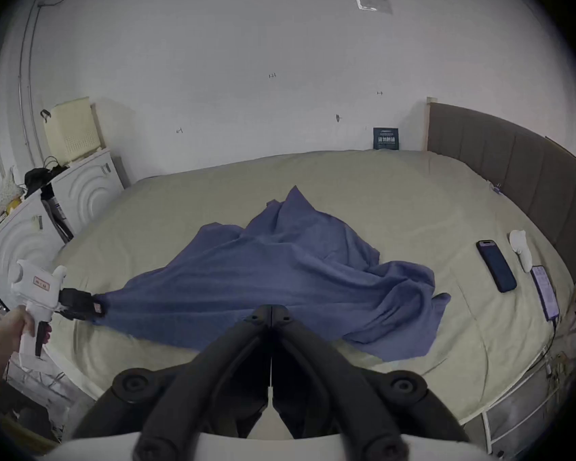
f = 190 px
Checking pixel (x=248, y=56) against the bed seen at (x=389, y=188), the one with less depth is the bed seen at (x=389, y=188).
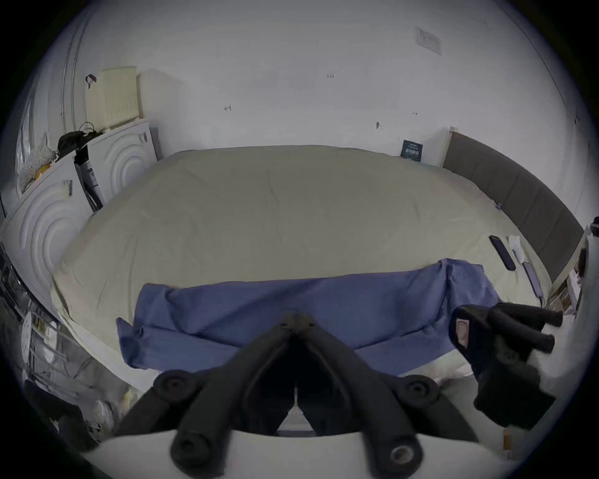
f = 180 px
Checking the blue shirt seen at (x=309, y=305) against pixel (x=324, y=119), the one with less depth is the blue shirt seen at (x=309, y=305).
